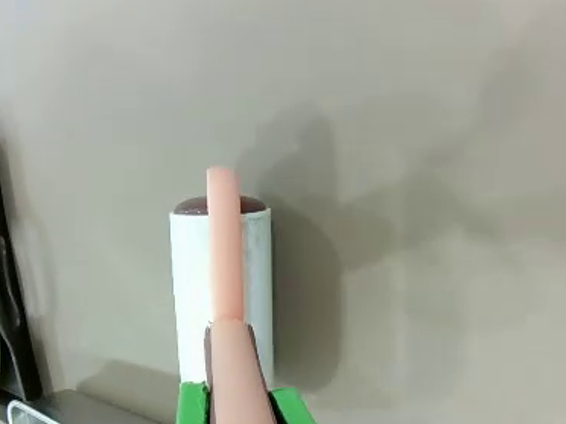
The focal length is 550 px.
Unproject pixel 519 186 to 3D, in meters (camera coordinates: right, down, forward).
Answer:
(0.087, -0.011, 0.191)

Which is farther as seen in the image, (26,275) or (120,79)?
(26,275)

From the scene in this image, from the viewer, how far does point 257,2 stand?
9.73 inches

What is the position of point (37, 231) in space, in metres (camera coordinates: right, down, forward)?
(-0.193, 0.012, 0.406)

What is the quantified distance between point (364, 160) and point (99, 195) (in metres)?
0.191

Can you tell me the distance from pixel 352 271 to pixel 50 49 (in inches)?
10.53

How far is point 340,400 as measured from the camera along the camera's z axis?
0.830 ft

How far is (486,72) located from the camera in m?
0.192

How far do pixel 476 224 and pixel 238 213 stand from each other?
0.297 feet

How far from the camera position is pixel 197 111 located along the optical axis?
0.921 feet

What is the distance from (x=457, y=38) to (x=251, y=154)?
112 millimetres

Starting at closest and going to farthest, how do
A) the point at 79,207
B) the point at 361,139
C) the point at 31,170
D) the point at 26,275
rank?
the point at 361,139
the point at 79,207
the point at 31,170
the point at 26,275

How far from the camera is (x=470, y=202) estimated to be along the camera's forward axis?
203mm

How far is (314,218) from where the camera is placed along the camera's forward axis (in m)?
0.248

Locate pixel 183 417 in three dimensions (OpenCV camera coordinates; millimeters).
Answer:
(-24, 48, 123)

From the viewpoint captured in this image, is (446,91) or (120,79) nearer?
(446,91)

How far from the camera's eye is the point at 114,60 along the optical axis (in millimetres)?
315

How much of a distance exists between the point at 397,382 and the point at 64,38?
300 mm

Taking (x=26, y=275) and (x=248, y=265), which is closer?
(x=248, y=265)

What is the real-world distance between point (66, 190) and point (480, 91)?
286mm

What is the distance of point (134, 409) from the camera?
36.3 centimetres

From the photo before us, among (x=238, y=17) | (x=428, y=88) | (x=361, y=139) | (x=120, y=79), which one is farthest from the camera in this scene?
(x=120, y=79)

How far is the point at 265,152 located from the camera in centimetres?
25.9
